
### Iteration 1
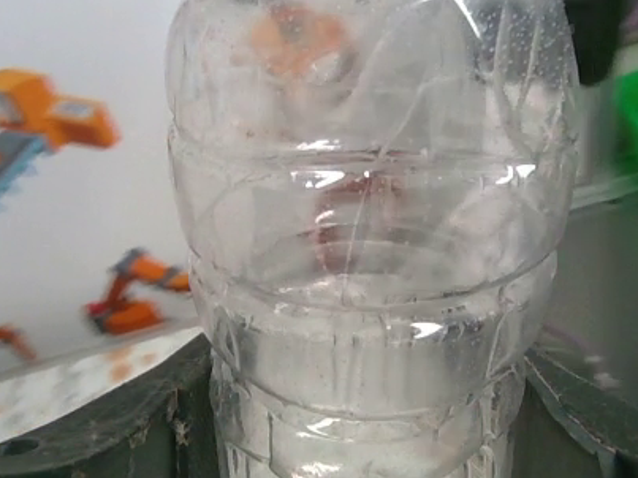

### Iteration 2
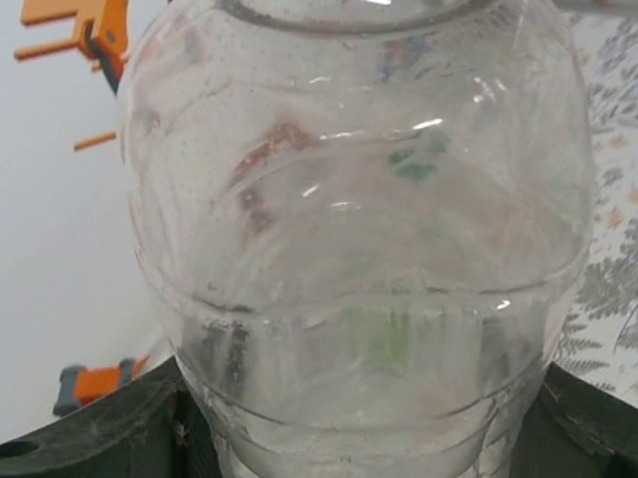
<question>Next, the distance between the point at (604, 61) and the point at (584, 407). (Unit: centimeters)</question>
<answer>Looks like 65.6 cm.</answer>
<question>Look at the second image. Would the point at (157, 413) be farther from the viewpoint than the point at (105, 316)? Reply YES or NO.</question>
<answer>NO</answer>
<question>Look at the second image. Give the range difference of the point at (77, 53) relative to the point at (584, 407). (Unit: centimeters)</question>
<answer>It's 52.4 cm farther away.</answer>
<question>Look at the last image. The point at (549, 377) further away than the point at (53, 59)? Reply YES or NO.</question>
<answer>NO</answer>
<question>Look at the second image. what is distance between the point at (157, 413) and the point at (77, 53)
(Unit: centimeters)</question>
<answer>Around 60.2 cm.</answer>
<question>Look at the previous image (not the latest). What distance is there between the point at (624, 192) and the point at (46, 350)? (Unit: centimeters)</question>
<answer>Looks like 83.4 cm.</answer>
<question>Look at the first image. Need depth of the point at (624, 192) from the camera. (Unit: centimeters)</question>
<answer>Roughly 81.1 cm.</answer>
